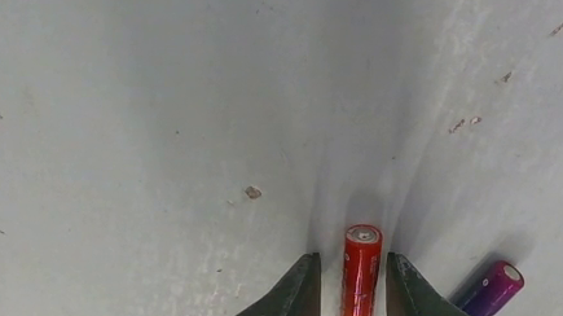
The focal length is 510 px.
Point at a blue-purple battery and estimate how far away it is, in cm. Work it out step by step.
Location: (493, 290)
Edges: (479, 280), (503, 305)
Size in the image = sqrt((503 - 479)^2 + (305 - 280)^2) = 35 px
Physical size: about 1.0 cm
Depth = focal length * physical size / size in the image = 510 * 1.0 / 35 = 14.6 cm
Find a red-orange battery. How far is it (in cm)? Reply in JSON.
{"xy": [364, 238], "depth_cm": 13.9}
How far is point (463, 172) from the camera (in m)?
0.134
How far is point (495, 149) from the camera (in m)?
0.130
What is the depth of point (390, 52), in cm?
11.6
